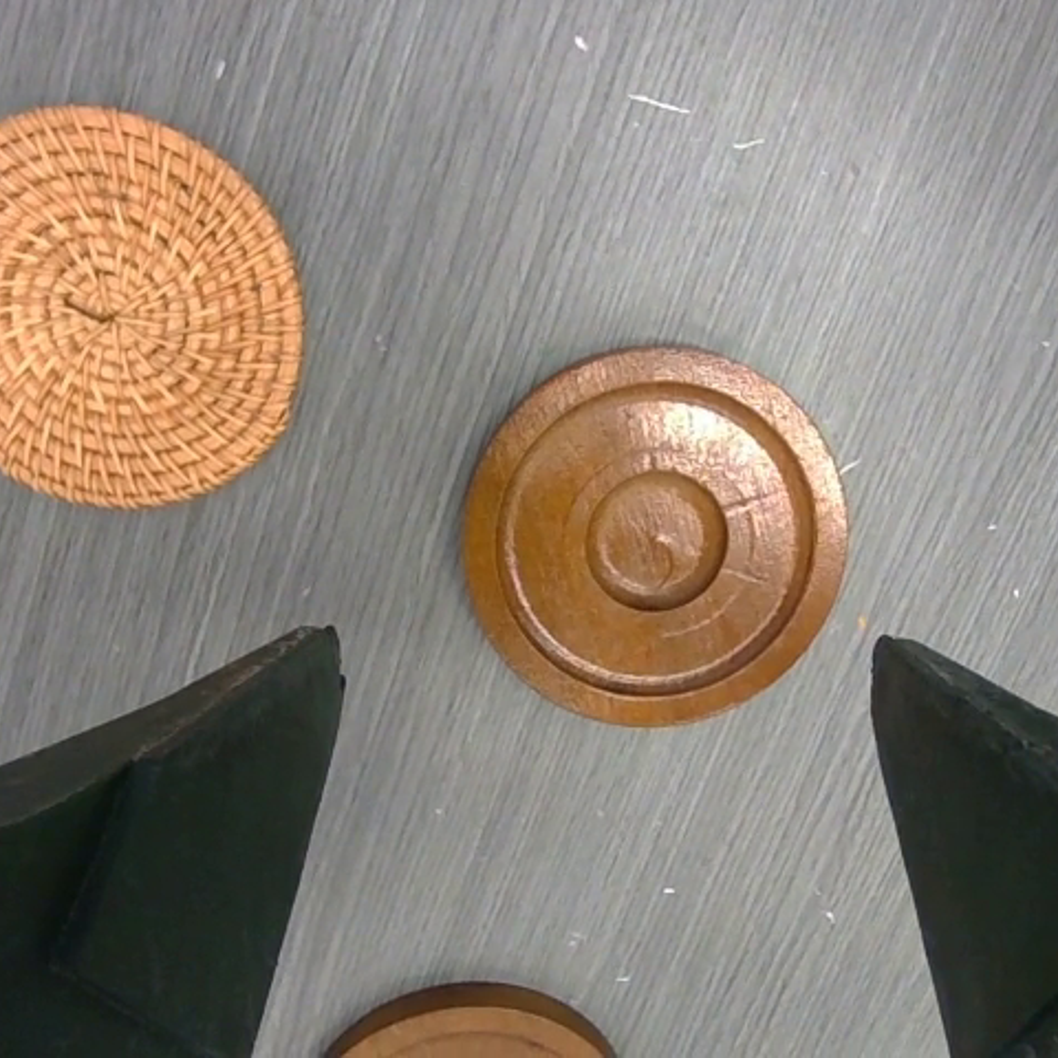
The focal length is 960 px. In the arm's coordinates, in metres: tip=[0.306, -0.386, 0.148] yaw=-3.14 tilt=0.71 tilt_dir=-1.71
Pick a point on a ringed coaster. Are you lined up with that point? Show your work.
Ringed coaster: at (655, 505)
Going straight down, the gripper lands at: (558, 527)
Gap right in the picture ≈ 0.028 m
Gap up in the picture ≈ 0.005 m
Picture right, in the arm's axes = (cos(yaw), sin(yaw)) = (cos(-3.14), sin(-3.14)) = (-1.000, -0.002)
Picture up, in the arm's axes = (-sin(yaw), cos(yaw)) = (0.002, -1.000)
Move = gap right * picture right + gap up * picture up = 0.028 * (-1.000, -0.002) + 0.005 * (0.002, -1.000) = (-0.028, -0.005) m
New position = tip + move = (0.306, -0.386) + (-0.028, -0.005) = (0.278, -0.391) m
Length of the move = sqrt((-0.028)^2 + (-0.005)^2) = 0.028 m
Lined up (within 0.02 m)? 0.028 >= 0.02, so no
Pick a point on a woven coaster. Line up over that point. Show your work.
Woven coaster: at (95, 263)
Going straight down, the gripper lands at: (558, 527)
Gap right in the picture ≈ -0.115 m
Gap up in the picture ≈ 0.069 m
Picture right, in the arm's axes = (cos(yaw), sin(yaw)) = (cos(-3.14), sin(-3.14)) = (-1.000, -0.002)
Picture up, in the arm's axes = (-sin(yaw), cos(yaw)) = (0.002, -1.000)
Move = gap right * picture right + gap up * picture up = -0.115 * (-1.000, -0.002) + 0.069 * (0.002, -1.000) = (0.115, -0.069) m
New position = tip + move = (0.306, -0.386) + (0.115, -0.069) = (0.421, -0.455) m
Length of the move = sqrt(0.115^2 + (-0.069)^2) = 0.134 m
Already lined up (within 0.02 m)? 0.134 >= 0.02, so no
